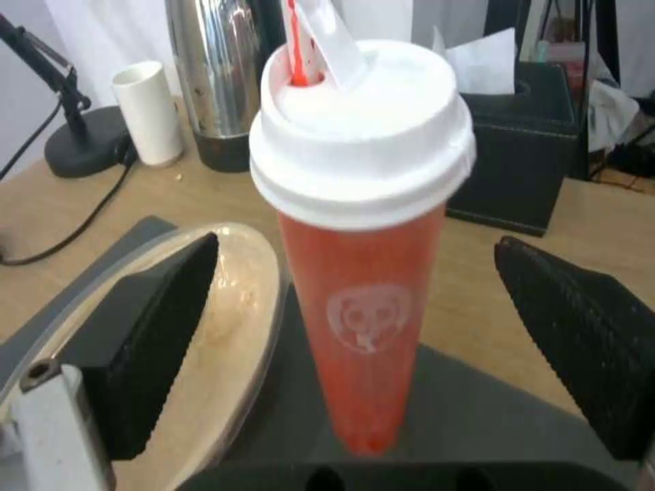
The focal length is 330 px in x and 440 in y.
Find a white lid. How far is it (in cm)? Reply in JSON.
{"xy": [369, 157], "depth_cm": 10.8}
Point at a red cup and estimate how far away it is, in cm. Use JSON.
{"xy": [360, 280], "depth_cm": 12.6}
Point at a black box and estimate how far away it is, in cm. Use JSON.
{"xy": [526, 130], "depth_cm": 30.4}
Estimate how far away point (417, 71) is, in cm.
12.9
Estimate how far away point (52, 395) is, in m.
0.063
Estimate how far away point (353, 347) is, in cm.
15.3
